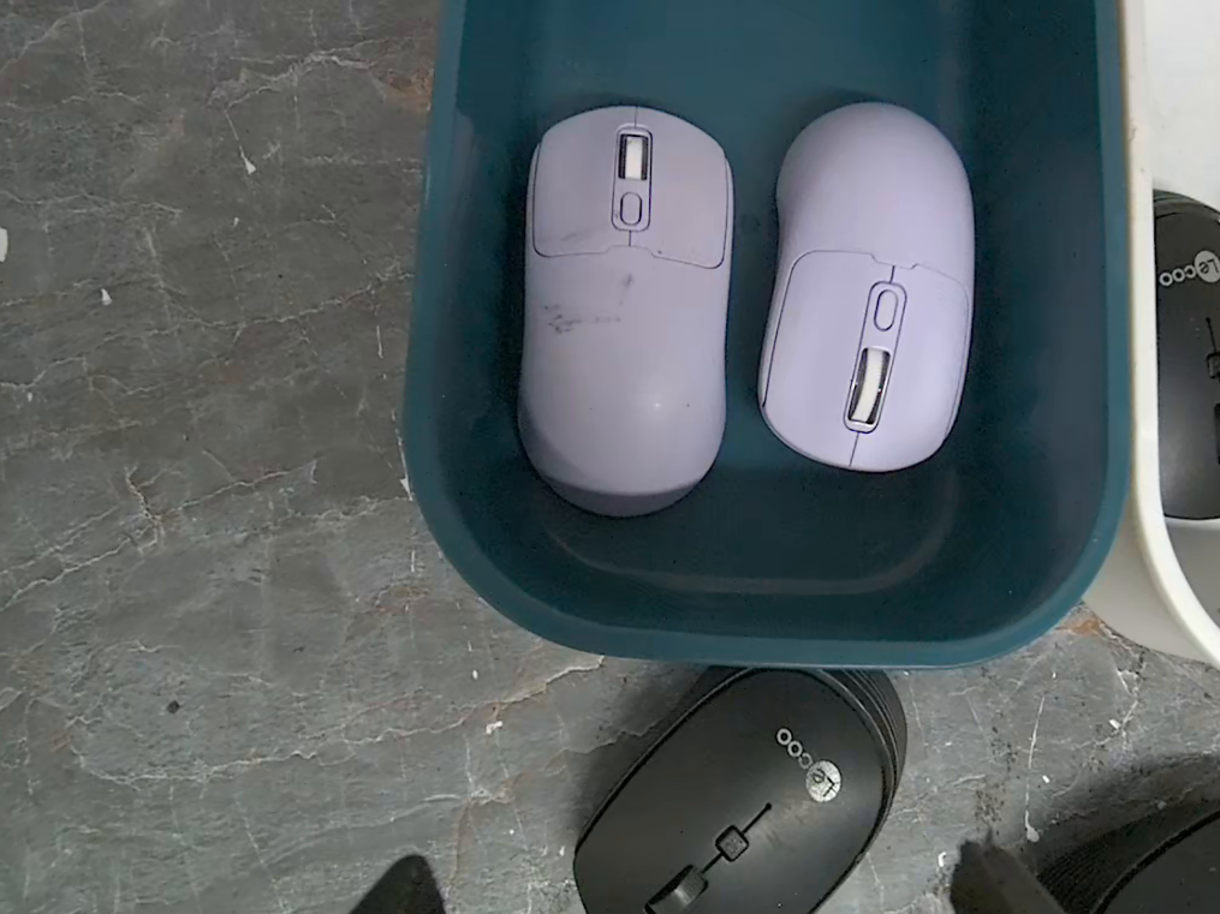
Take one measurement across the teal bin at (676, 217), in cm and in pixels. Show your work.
True size ≈ 16.6 cm
Opposite edges: (422, 217), (1125, 217)
Apparent size = 1125 − 422 = 703 px
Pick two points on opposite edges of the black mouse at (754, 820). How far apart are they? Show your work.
True size ≈ 5.7 cm
Opposite edges: (652, 744), (838, 884)
Apparent size = √((838 − 652)² + (884 − 744)²) = 233 px
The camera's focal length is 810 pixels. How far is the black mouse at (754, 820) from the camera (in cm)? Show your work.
Depth = focal length × true size ÷ apparent size = 810 × 5.7 ÷ 233 = 19.8 cm
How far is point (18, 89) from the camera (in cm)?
24.0
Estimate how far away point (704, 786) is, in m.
0.204
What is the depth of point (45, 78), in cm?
24.2
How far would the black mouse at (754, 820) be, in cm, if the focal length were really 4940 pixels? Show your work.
Depth = focal length × true size ÷ apparent size = 4940 × 5.7 ÷ 233 = 120.8 cm
